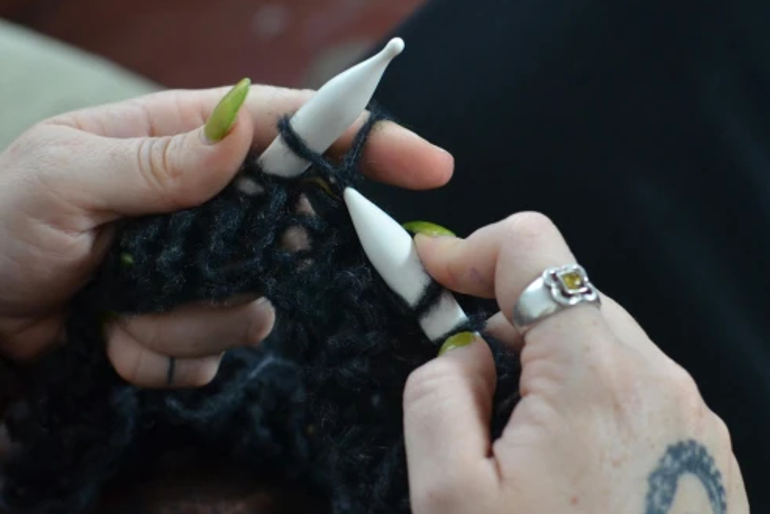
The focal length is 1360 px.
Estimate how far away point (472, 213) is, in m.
0.514
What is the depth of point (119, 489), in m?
0.517
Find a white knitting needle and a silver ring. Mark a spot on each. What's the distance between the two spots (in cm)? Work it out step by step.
White knitting needle: pixel (402, 264), depth ≈ 41.5 cm
Silver ring: pixel (553, 294), depth ≈ 38.3 cm
Difference in the image plane ≈ 4.2 cm
Depth difference = 41.5 - 38.3 = 3.2 cm
Distance = sqrt(difference in the image plane^2 + depth difference^2) = sqrt(4.2^2 + 3.2^2) = 5.3 cm
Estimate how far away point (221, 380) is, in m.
0.513
